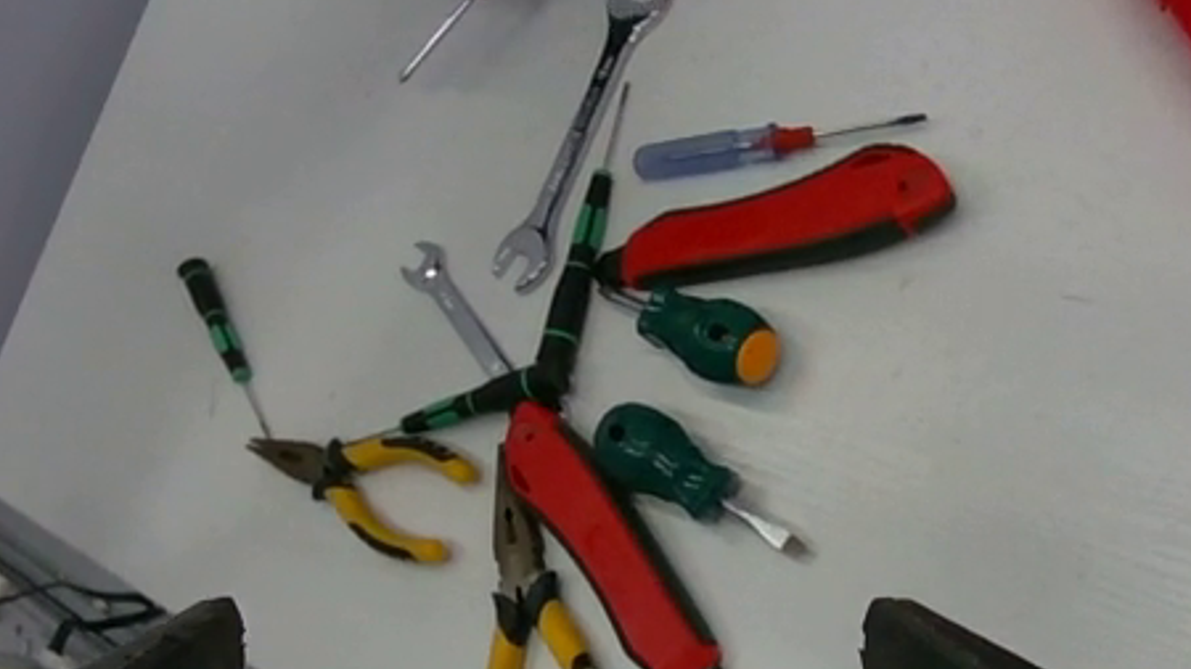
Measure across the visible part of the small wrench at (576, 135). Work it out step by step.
Real span ≈ 13.8 cm
Edges: (521, 257), (639, 0)
Apparent span = √((639 - 521)² + (257 - 0)²) = 283 px
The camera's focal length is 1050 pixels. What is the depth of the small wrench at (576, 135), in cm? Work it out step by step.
Depth = focal length · real span / apparent span = 1050 · 13.8 / 283 = 51.2 cm
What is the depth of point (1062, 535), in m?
0.348
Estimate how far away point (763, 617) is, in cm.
39.7
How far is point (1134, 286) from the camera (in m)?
0.354
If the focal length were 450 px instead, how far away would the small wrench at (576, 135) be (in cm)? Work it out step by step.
Depth = focal length · real span / apparent span = 450 · 13.8 / 283 = 21.9 cm
